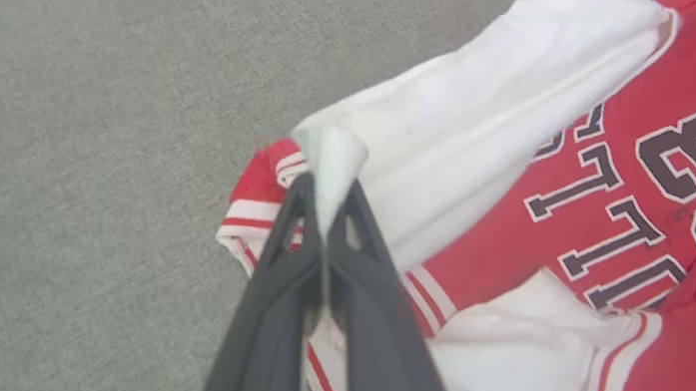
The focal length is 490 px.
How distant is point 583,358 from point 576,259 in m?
0.051

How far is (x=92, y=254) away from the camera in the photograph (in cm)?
24.0

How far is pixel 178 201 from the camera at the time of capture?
0.830 feet

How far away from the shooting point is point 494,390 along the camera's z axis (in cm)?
21.9

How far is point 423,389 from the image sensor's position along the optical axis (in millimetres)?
61

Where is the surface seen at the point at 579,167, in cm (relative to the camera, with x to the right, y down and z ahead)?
(13.1, -1.6, 27.6)

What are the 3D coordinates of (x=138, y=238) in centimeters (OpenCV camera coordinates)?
(-10.3, 2.1, 24.4)

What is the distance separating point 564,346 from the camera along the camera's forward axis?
22.9 cm

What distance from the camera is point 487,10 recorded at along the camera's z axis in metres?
0.322

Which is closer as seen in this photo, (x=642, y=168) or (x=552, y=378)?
(x=552, y=378)

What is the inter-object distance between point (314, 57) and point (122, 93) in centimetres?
11.4

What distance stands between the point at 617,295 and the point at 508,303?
2.65 inches

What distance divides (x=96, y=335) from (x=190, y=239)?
0.058 m

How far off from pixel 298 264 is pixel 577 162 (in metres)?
0.242

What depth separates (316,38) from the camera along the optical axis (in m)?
0.303

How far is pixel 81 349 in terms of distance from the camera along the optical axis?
0.222 m

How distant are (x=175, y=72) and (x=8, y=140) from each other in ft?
0.316

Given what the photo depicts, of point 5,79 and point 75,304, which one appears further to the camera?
point 5,79

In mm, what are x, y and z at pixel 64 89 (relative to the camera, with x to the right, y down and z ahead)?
(-165, -62, 280)

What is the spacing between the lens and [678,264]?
265 millimetres
